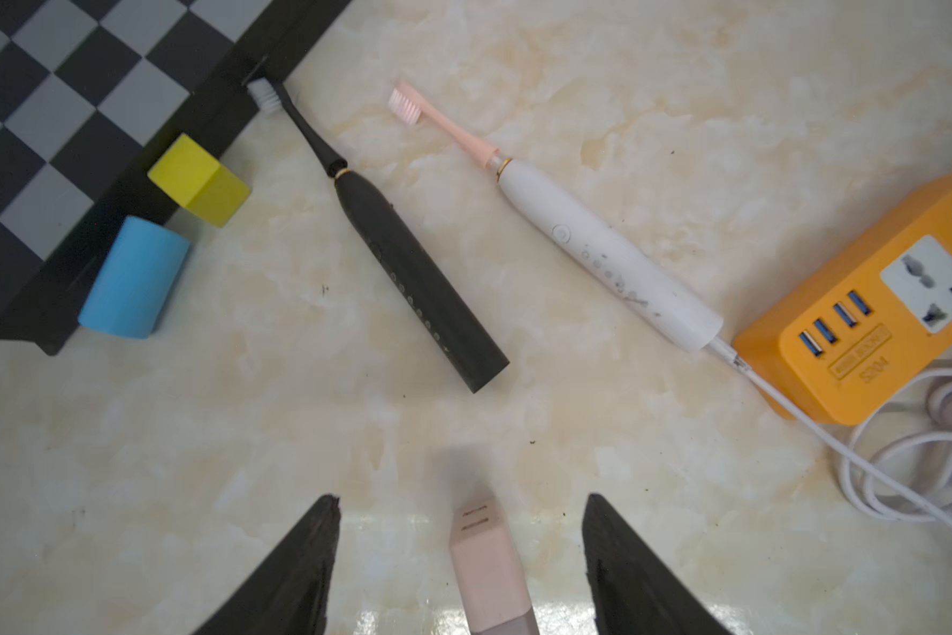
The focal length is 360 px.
* **the small pink block near 489,561 in-plane TCP correction:** right 0.4 inches, down 2.5 inches
* **claw alignment to the white toothbrush near 609,261:** right 3.0 inches, up 1.0 inches
* **the orange power strip near 865,355 distance (gripper tips):** 7.9 inches
